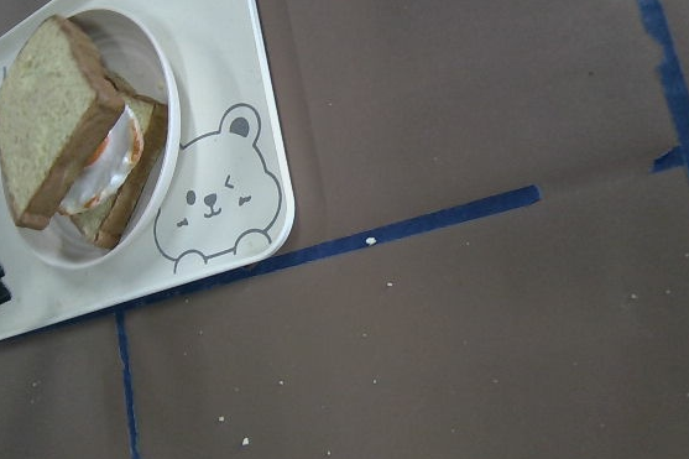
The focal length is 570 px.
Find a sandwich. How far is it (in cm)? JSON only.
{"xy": [77, 136], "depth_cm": 38.2}
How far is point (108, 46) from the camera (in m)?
0.449
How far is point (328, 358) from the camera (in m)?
0.352
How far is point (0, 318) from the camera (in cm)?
51.0
